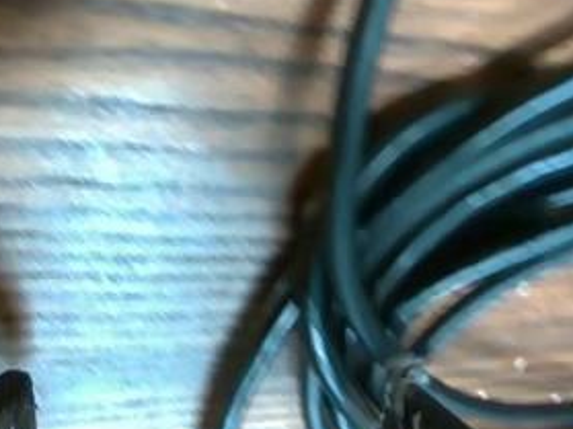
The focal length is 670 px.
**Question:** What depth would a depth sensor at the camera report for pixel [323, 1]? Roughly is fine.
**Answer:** 8 centimetres

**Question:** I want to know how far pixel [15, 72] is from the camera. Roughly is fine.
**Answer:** 7 centimetres

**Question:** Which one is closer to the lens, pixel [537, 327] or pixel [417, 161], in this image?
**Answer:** pixel [417, 161]

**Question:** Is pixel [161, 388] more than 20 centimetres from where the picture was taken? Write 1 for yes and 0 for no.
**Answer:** 0

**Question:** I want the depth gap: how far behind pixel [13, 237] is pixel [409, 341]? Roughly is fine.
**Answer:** 3 centimetres

